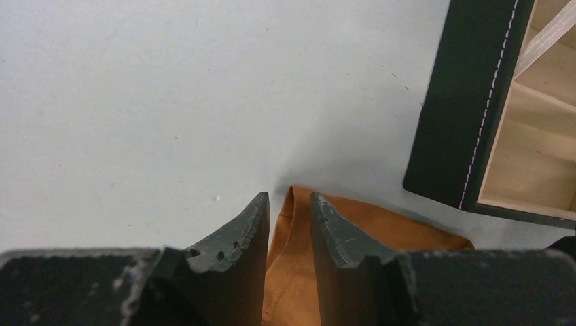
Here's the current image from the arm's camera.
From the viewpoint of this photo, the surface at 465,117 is 15.2 cm away.
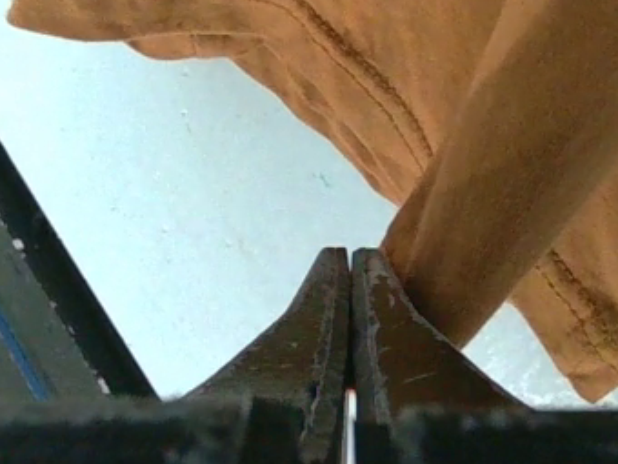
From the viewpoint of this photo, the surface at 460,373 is 8.7 cm away.
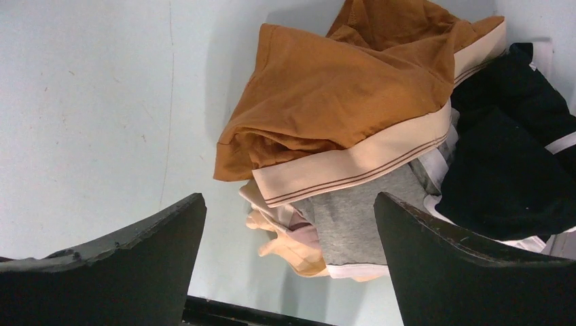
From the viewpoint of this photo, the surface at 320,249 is 28.3 cm away.
